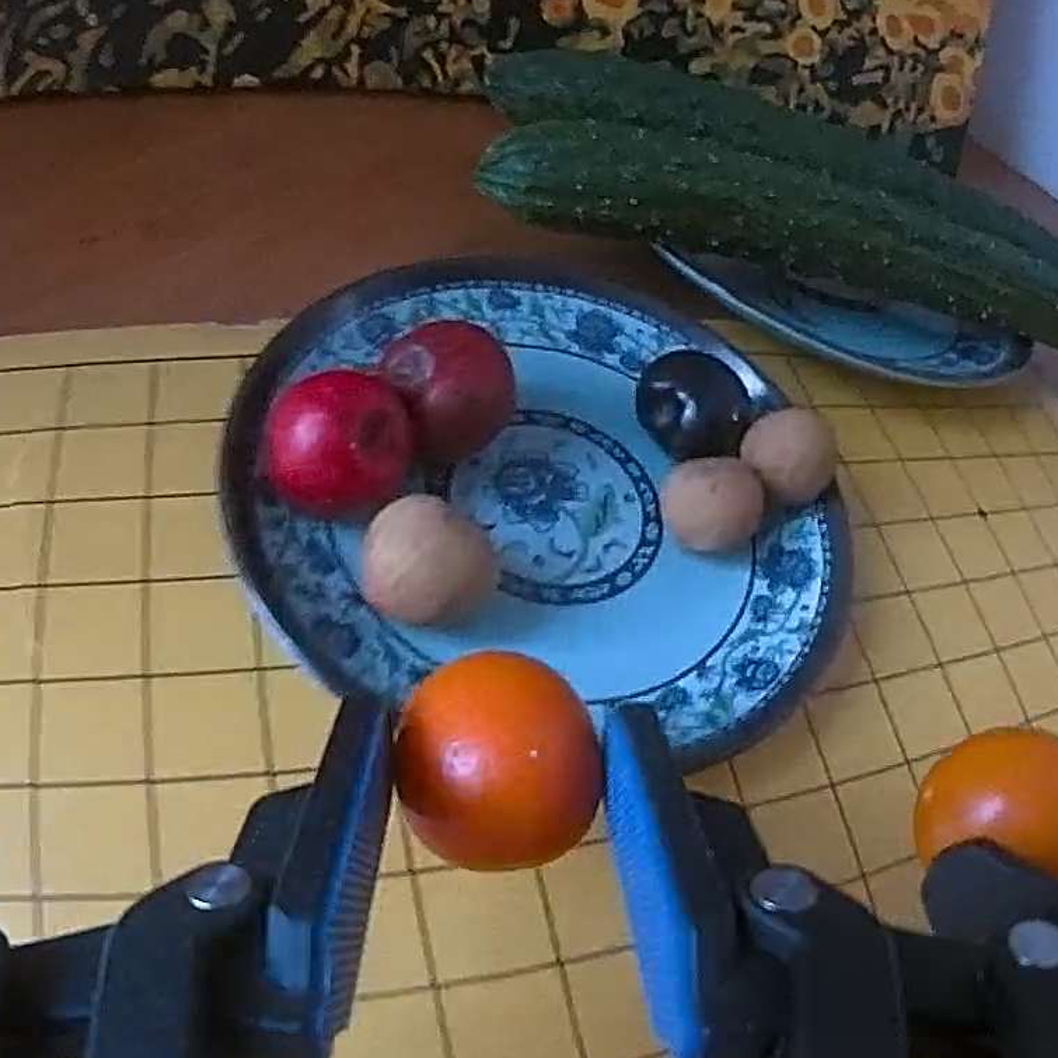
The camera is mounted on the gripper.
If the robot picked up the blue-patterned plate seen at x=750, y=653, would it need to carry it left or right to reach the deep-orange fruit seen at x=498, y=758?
left
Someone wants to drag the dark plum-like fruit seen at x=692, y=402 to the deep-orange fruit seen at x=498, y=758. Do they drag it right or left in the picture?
left
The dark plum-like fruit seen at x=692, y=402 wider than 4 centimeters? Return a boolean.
false
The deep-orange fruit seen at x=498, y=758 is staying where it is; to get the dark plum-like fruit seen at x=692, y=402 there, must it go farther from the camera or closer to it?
closer
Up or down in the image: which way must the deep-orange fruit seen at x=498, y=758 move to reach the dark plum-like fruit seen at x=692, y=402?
up
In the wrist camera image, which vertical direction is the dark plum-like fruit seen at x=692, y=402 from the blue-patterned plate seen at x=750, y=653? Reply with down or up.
up
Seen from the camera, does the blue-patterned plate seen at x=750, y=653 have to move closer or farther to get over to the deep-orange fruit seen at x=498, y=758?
closer
